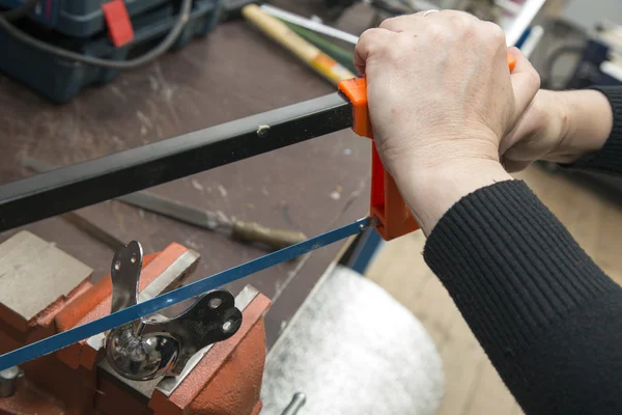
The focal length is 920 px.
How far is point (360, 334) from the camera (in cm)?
81.3
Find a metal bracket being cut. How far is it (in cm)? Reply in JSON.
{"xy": [160, 331], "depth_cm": 57.2}
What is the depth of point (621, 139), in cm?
73.6
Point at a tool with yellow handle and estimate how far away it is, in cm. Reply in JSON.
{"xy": [297, 45], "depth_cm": 106.3}
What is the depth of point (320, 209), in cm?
86.1
